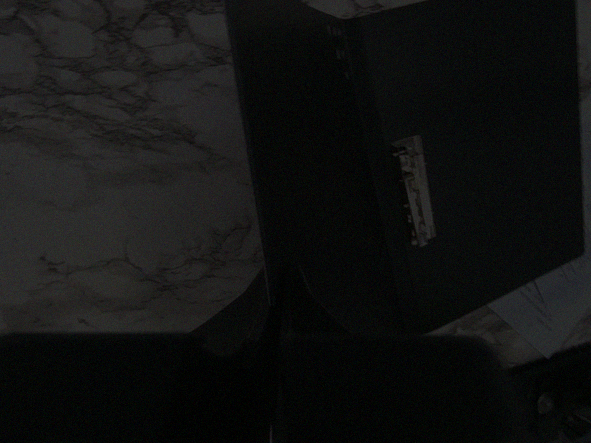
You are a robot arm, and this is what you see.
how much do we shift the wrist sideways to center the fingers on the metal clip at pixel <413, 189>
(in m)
right: 0.110 m
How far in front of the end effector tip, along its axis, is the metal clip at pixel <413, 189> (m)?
0.153 m
